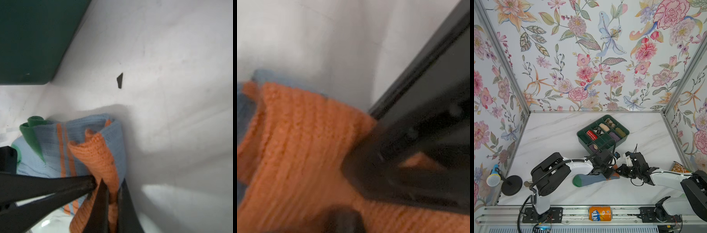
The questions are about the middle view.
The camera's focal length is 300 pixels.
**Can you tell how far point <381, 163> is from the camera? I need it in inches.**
3

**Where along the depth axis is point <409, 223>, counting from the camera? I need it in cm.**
10

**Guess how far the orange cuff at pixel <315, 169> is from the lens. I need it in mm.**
92

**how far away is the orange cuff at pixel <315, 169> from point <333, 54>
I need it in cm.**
4

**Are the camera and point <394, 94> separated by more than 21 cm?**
nope

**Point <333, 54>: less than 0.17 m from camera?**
yep

